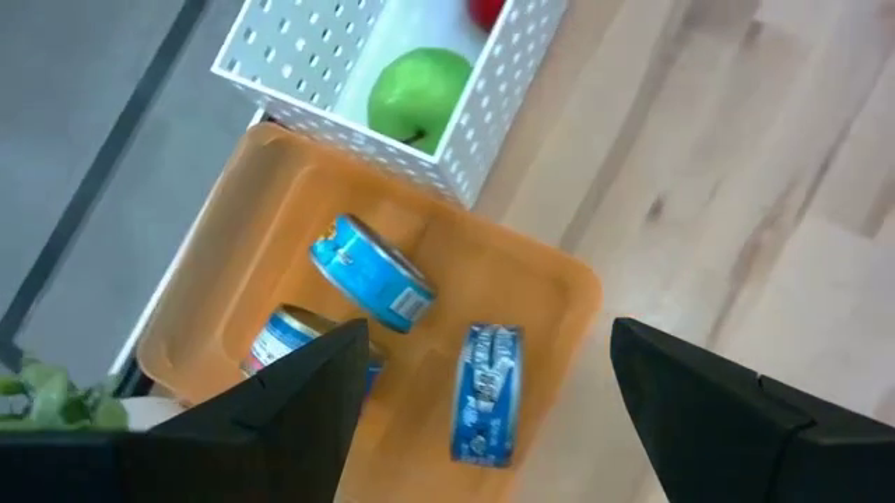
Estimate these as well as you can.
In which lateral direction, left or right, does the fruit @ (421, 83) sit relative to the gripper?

Left

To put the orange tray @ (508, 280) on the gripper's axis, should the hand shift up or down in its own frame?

Down

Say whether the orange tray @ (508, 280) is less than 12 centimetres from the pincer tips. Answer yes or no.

No

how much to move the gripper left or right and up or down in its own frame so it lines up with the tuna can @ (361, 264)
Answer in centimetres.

Left by 6.2 centimetres and down by 3.7 centimetres

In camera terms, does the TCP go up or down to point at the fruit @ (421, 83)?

Up

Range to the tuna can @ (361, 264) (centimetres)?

25.8 centimetres

